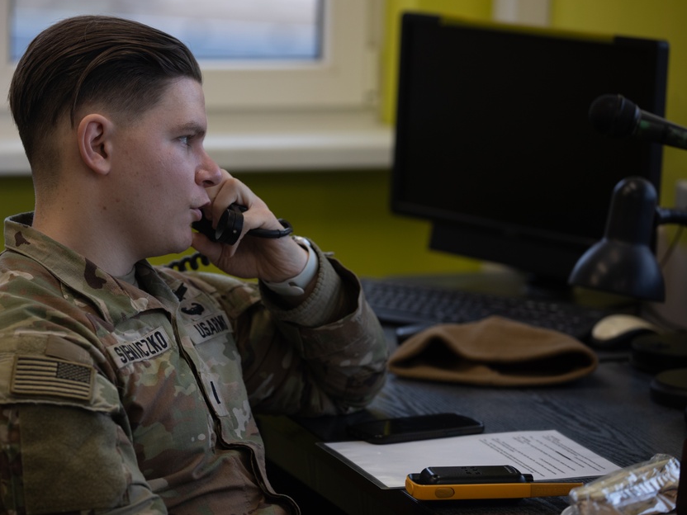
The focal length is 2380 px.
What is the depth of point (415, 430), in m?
3.01
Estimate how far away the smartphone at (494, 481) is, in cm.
280.2
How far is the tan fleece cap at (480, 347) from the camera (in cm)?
326.5
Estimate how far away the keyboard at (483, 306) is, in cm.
352.7
